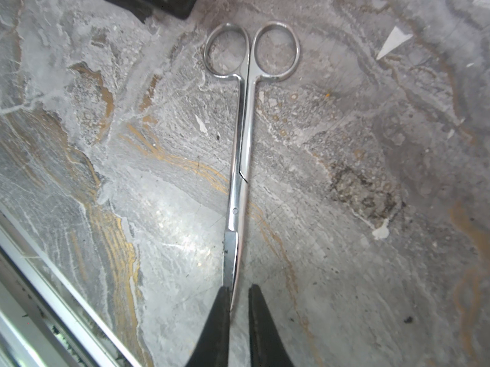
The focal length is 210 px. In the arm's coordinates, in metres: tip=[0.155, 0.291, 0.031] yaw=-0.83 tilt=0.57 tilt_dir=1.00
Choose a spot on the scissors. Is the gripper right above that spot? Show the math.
Scissors: pixel (241, 158)
Where the gripper would land: (236, 297)
Error right in the picture ≈ 0.000 m
Error up in the picture ≈ 0.064 m
Picture right, in the arm's axes = (cos(yaw), sin(yaw)) = (cos(-0.83), sin(-0.83)) = (0.675, -0.738)
Picture up, in the arm's axes = (-sin(yaw), cos(yaw)) = (0.738, 0.675)
Move = error right · picture right + error up · picture up = 0.000 · (0.675, -0.738) + 0.064 · (0.738, 0.675) = (0.047, 0.043) m
Goal = tip + move = (0.155, 0.291) + (0.047, 0.043) = (0.202, 0.334) m
Length of the move = √(0.047² + 0.043²) = 0.064 m
Lined up (within 0.02 m)? 0.064 ≥ 0.02, so no
